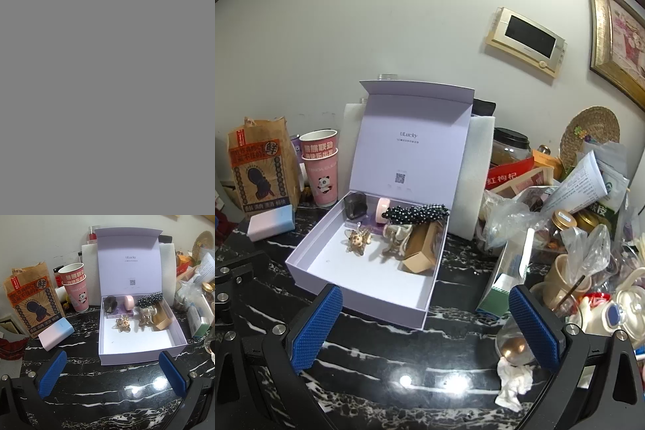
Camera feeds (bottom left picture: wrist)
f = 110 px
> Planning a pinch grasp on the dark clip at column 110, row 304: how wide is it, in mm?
Roughly 46 mm.
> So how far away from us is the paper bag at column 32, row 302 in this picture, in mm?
Roughly 281 mm.
